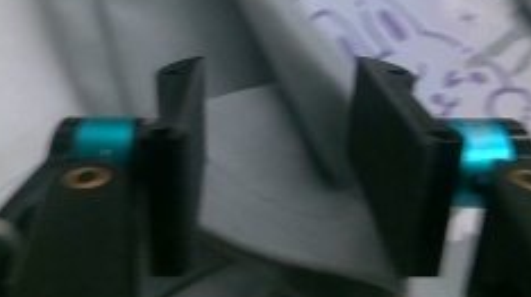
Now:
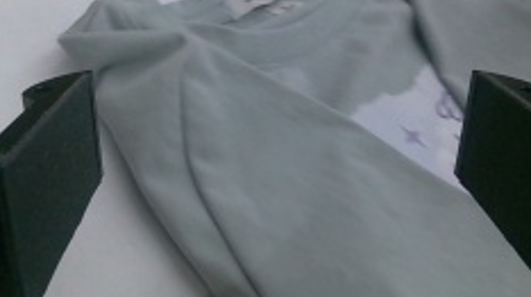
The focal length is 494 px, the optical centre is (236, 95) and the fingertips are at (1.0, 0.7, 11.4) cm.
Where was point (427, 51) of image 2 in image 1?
out of view
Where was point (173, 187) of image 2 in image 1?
[74, 1]
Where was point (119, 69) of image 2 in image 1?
out of view
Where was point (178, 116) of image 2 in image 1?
out of view
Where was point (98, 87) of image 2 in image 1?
out of view
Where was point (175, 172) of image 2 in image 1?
out of view
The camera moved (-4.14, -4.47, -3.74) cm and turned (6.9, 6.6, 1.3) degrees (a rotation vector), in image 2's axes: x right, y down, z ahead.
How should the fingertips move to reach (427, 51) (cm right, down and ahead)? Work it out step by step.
Match in image 1: out of view, so can't triangulate
Depth ≈ 28.5 cm
Right of the camera = (x − centre x) × depth / focal length = (427 − 236) × 28.5 / 494 = 11.0 cm
Down from the camera = (y − centre y) × depth / focal length = (51 − 95) × 28.5 / 494 = -2.5 cm
Offset = (right, down, depth) − fingertips = (11.0, -2.5, 28.5) − (1.0, 0.7, 11.4) = (10.0, -3.2, 17.1) cm
Is that point where the fingertips would close? no
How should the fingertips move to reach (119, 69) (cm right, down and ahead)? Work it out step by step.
Match in image 1: out of view, so can't triangulate
Depth ≈ 21.3 cm
Right of the camera = (x − centre x) × depth / focal length = (119 − 236) × 21.3 / 494 = -5.0 cm
Down from the camera = (y − centre y) × depth / focal length = (69 − 95) × 21.3 / 494 = -1.1 cm
Offset = (right, down, depth) − fingertips = (-5.0, -1.1, 21.3) − (1.0, 0.7, 11.4) = (-6.0, -1.8, 9.9) cm
Is that point where the fingertips would close? no
